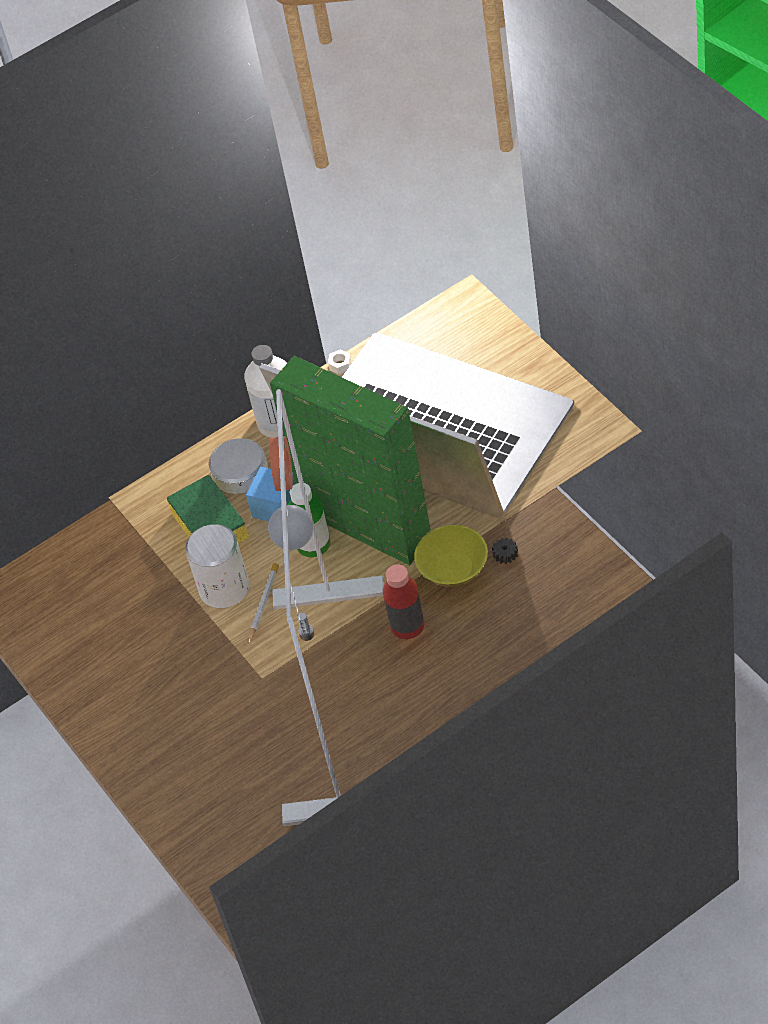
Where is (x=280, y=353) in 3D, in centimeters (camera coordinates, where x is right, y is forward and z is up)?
(-17.4, 400.8, 26.7)

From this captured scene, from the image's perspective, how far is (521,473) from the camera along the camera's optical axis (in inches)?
136.68

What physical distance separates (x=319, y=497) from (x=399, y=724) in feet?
1.23

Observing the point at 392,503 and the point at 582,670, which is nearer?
the point at 582,670

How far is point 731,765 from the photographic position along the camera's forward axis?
3490 mm

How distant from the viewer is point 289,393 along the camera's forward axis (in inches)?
127.98

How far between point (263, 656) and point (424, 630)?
0.753 ft

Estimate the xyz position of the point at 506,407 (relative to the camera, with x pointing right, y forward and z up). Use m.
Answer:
(0.183, 3.552, 0.156)

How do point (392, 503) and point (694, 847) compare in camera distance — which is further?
point (694, 847)

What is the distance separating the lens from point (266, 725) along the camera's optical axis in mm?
3275

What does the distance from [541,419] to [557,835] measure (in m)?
0.63

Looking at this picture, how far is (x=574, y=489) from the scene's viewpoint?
13.922ft

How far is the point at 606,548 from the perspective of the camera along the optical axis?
338.5cm

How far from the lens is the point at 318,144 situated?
4828 mm

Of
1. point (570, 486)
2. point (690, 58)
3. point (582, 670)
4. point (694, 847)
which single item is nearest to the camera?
point (582, 670)

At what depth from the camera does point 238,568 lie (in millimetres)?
3359

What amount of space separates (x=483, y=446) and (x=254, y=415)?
352 millimetres
